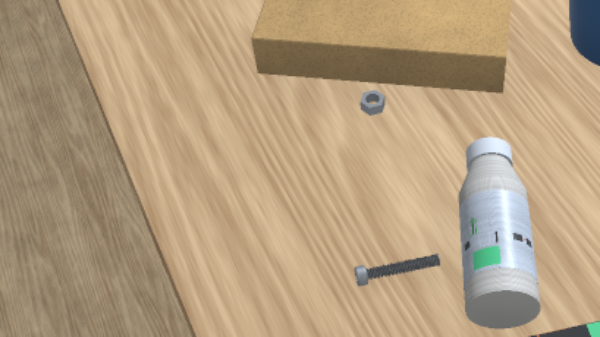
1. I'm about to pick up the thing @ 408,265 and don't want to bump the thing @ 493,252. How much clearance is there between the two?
0.015 m
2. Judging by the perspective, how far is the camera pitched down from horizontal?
50°
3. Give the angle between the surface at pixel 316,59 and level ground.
90°
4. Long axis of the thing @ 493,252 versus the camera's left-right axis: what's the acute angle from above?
86°
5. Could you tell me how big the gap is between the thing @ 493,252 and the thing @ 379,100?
0.081 m
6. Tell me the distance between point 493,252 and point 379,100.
0.174 m
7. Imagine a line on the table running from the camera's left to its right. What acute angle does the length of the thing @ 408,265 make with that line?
9°
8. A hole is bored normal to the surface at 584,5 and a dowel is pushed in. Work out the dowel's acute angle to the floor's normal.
85°
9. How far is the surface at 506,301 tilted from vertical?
0°
